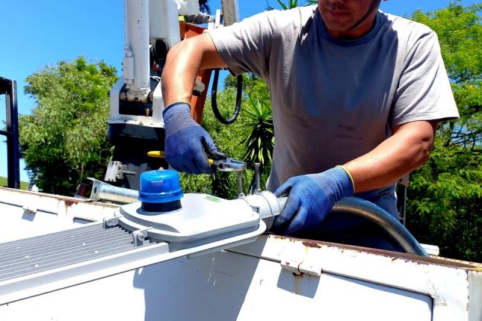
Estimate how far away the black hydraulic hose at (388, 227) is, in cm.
137.2
